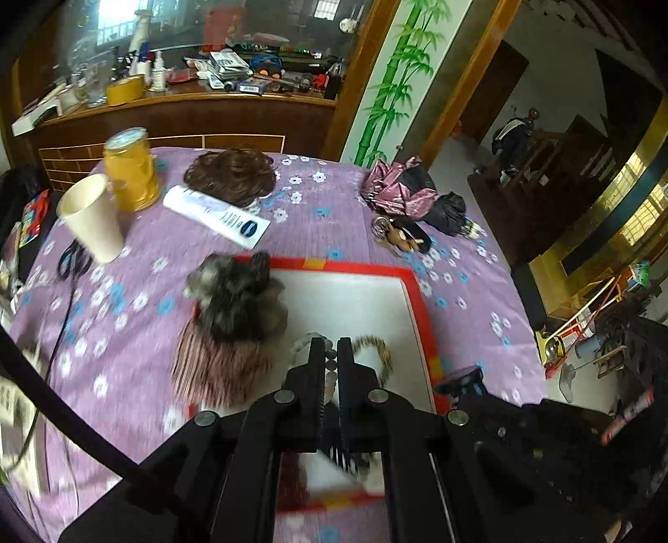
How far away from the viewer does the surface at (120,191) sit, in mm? Looks like 253 millimetres.
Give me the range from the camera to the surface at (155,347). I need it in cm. It's about 21.9 centimetres away.
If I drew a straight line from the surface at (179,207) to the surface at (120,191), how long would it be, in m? The distance is about 0.099 metres.
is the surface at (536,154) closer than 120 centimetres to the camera no
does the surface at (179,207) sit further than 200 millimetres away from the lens yes
